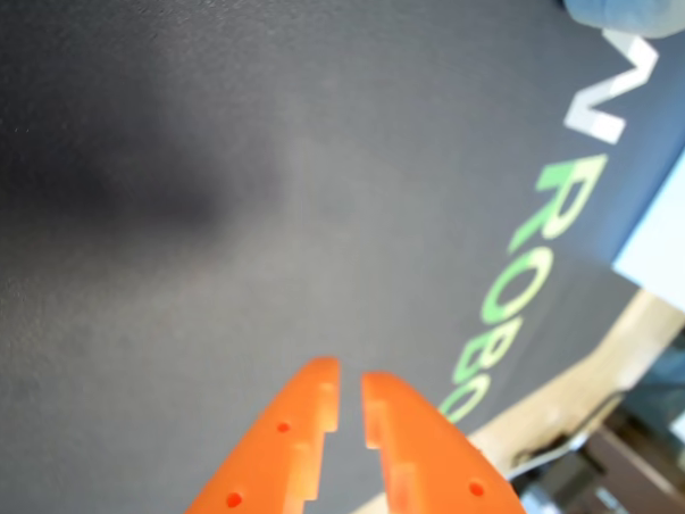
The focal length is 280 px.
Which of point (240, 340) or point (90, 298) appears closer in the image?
point (90, 298)

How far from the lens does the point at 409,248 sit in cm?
18.6

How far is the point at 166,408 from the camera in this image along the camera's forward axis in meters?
0.154

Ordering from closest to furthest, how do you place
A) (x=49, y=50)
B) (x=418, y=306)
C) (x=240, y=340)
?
(x=49, y=50) → (x=240, y=340) → (x=418, y=306)

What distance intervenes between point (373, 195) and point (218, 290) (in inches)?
3.75

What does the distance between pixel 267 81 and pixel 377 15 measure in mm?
55

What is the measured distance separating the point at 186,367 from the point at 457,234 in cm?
19.0

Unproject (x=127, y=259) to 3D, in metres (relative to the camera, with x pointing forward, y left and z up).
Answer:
(0.112, 0.089, -0.001)

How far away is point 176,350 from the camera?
14.1cm

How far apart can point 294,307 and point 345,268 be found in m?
0.038

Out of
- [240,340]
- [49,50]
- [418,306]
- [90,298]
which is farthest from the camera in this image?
[418,306]

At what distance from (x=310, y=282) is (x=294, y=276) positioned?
0.011m

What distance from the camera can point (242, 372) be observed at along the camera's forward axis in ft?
0.555

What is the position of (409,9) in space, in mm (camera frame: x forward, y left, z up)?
(121, -29, 107)

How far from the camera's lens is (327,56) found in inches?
4.51

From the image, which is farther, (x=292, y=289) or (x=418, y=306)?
(x=418, y=306)

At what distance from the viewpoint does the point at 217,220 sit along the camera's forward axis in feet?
0.401

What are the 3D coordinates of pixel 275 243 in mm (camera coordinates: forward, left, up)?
(141, 34, 6)

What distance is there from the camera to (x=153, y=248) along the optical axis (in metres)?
0.115

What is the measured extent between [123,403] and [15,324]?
0.065 metres

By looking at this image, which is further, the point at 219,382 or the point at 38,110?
the point at 219,382

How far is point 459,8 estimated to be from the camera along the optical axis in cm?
13.0

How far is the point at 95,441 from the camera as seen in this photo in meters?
0.141
